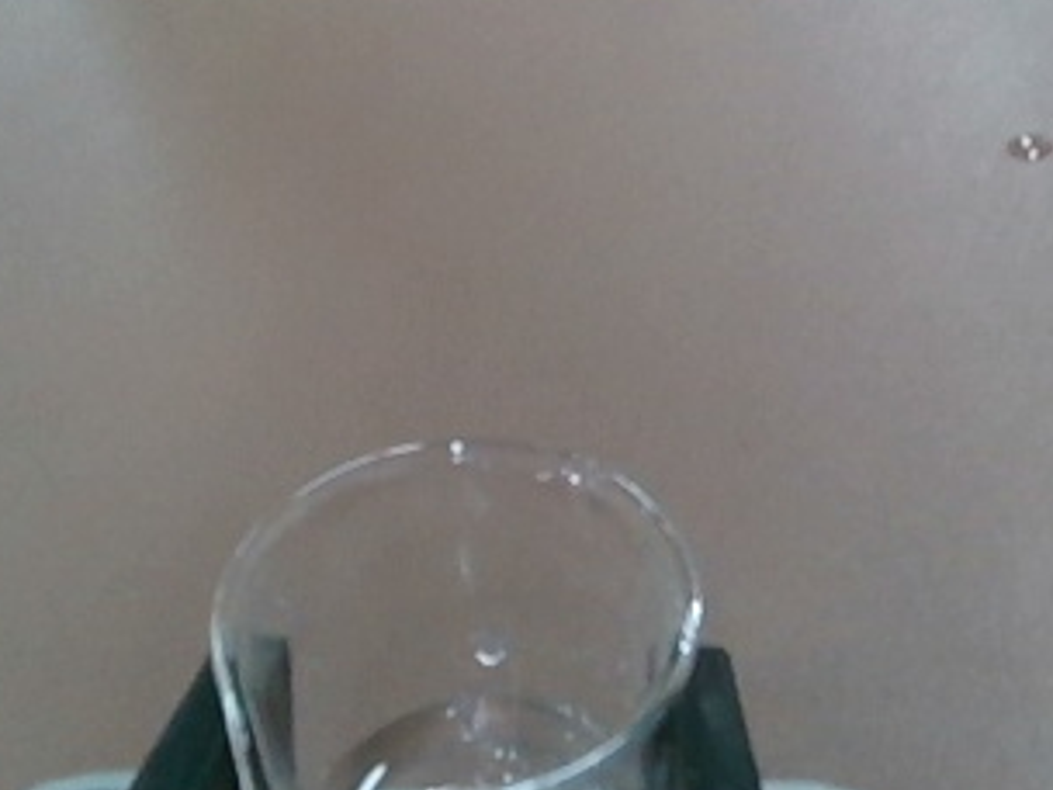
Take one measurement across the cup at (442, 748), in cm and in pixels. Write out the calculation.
Physical span ≈ 4.5 cm
Edges: (233, 748), (666, 748)
Span in the image = 666 - 233 = 433 px
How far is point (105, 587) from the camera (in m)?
0.241
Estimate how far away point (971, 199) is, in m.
0.284
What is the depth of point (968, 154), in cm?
29.8
